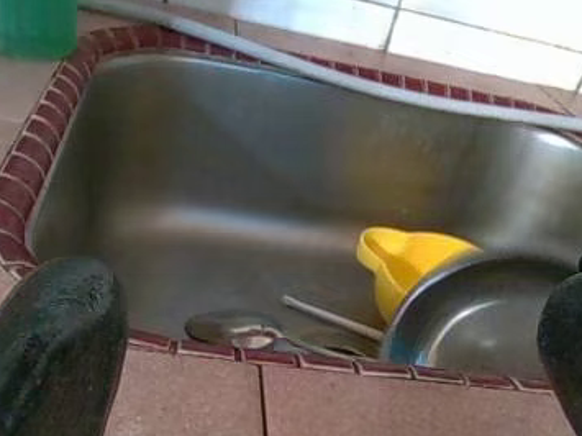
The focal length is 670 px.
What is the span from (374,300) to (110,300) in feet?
1.424

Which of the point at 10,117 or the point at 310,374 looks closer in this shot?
the point at 310,374

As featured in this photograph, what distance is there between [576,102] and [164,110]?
353 millimetres

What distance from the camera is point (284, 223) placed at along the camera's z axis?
54.0 centimetres

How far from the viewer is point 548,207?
1.748 feet

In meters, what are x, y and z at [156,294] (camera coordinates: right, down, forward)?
(-0.094, 0.053, 0.460)

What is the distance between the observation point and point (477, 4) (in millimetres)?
565

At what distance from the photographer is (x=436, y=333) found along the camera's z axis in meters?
0.378

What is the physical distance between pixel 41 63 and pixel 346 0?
274mm

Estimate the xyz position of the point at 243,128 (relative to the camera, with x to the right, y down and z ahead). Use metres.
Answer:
(-0.035, -0.066, 0.499)

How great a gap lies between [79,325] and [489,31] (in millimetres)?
563

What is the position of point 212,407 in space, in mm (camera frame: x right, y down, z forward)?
(-22, 54, 184)

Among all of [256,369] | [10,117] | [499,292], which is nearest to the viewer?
[256,369]

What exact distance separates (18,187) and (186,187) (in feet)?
0.812

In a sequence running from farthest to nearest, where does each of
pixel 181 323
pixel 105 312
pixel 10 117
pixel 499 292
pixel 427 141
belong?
pixel 427 141 → pixel 181 323 → pixel 499 292 → pixel 10 117 → pixel 105 312

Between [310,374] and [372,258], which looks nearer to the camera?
[310,374]

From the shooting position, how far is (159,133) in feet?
1.570

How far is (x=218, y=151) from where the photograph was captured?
1.650ft

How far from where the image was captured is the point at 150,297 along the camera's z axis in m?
0.455

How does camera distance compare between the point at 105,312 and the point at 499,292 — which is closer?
the point at 105,312

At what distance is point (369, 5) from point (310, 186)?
6.23 inches

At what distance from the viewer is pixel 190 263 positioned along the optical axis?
497mm

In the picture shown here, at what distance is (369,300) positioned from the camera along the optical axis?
512 millimetres
